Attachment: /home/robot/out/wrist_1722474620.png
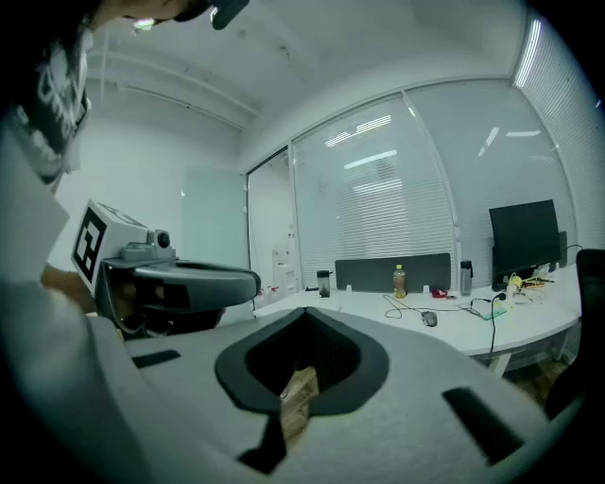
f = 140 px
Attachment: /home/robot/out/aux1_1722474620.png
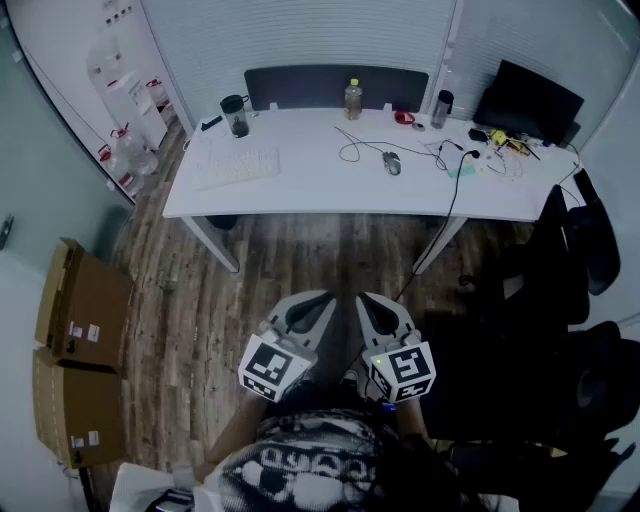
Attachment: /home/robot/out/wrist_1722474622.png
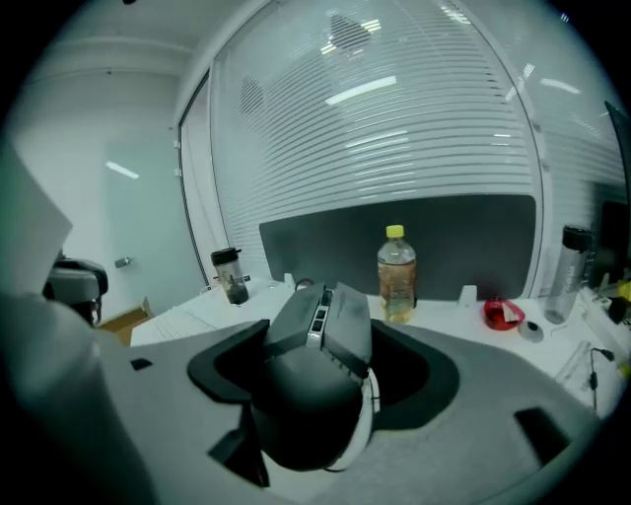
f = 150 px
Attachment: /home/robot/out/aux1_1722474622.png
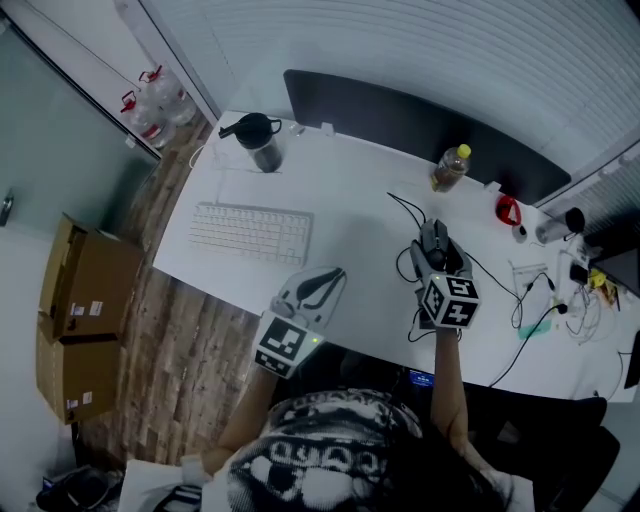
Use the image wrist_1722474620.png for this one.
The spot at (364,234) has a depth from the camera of 3.4 feet.
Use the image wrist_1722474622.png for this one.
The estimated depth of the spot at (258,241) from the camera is 2.1 feet.
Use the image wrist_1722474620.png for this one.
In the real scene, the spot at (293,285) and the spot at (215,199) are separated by 5.7 feet, point to point.
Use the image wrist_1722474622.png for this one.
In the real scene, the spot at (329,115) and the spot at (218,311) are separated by 2.4 feet, point to point.
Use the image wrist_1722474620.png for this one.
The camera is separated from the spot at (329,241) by 3.9 feet.
